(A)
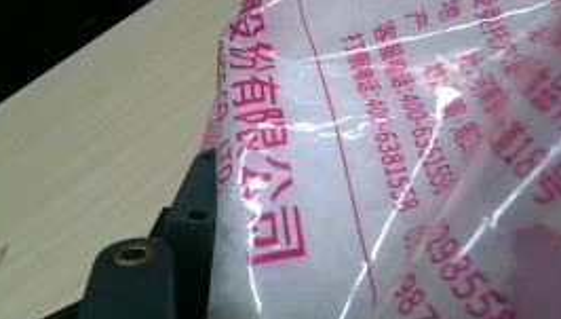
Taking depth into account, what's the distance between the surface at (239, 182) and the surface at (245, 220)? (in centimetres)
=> 0.8
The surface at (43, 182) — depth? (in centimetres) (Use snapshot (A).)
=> 32.7
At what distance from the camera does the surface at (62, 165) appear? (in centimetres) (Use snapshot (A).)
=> 33.2
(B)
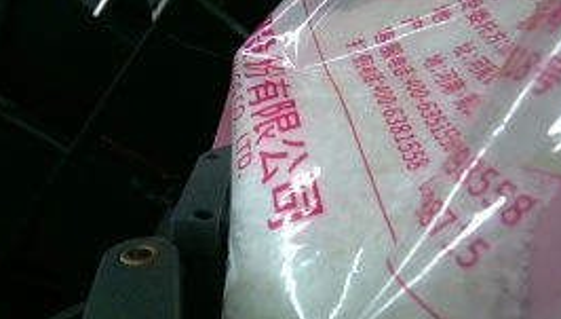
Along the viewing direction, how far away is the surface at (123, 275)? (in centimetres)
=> 6.8
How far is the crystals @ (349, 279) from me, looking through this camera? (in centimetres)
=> 7.4
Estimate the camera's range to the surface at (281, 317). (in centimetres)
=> 7.4
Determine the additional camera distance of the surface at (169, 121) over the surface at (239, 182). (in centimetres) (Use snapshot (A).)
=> 23.0
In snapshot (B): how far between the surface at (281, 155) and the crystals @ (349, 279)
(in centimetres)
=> 3.0
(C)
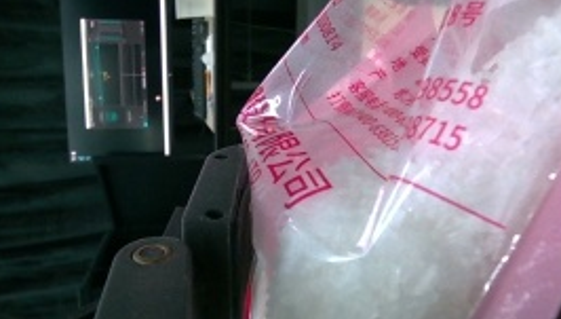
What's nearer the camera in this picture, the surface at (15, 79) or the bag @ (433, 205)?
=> bag @ (433, 205)
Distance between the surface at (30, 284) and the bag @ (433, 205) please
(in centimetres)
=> 229.5
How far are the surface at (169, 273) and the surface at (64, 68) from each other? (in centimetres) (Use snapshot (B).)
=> 174.1
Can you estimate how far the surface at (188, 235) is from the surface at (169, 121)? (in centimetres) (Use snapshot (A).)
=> 24.6
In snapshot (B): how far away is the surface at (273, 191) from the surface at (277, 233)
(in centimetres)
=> 0.9
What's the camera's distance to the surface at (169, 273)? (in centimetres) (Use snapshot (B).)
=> 7.0
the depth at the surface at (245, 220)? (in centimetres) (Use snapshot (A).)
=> 8.1
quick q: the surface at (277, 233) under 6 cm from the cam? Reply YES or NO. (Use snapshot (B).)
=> NO.
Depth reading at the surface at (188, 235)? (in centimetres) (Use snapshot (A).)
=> 7.9
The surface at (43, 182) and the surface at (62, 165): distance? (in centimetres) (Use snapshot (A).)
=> 1.7
